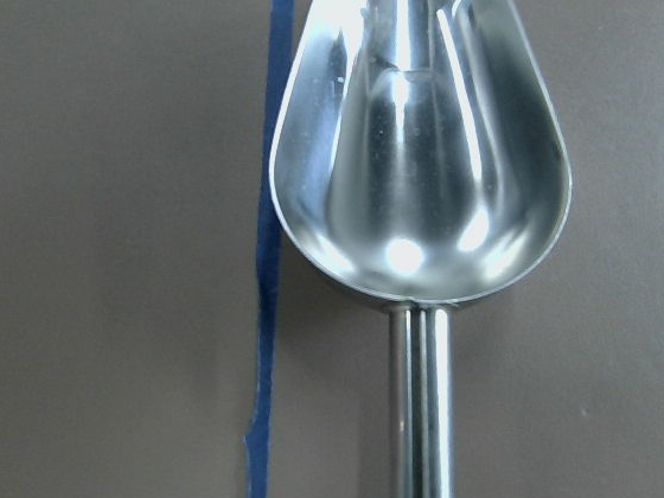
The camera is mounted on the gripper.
is the spot at pixel column 254, row 396 closer than 30 centimetres to the camera yes
How far into the scene is the spot at pixel column 75, row 476, counting from the camera? 20.4 centimetres
I'm checking: the spot at pixel column 461, row 409 further than 11 centimetres from the camera? yes
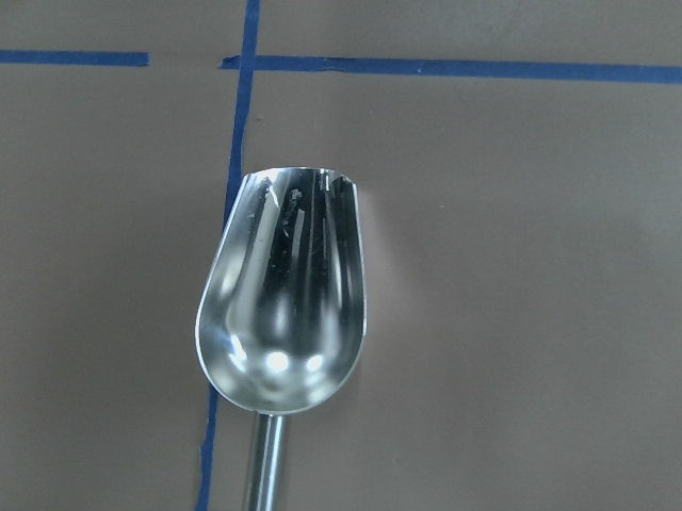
is the spot at pixel column 588, row 234 closer than 40 centimetres to the camera yes
How far into the scene is the spot at pixel column 522, row 484, counting from the camera? 29.3 centimetres
I'm checking: the spot at pixel column 224, row 421 further than 80 centimetres from the camera? no
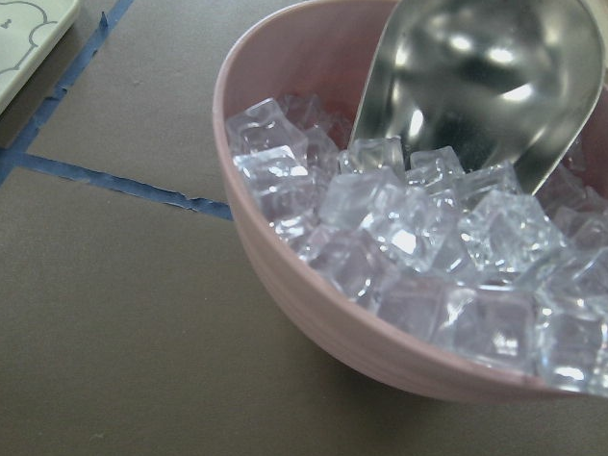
is the spot at pixel column 282, row 327 closer than 30 centimetres to the camera yes
How far into the scene is the spot at pixel column 318, row 397, counting from the camera? 21.3 centimetres
I'm checking: the spot at pixel column 270, row 374 further than 10 centimetres from the camera? yes
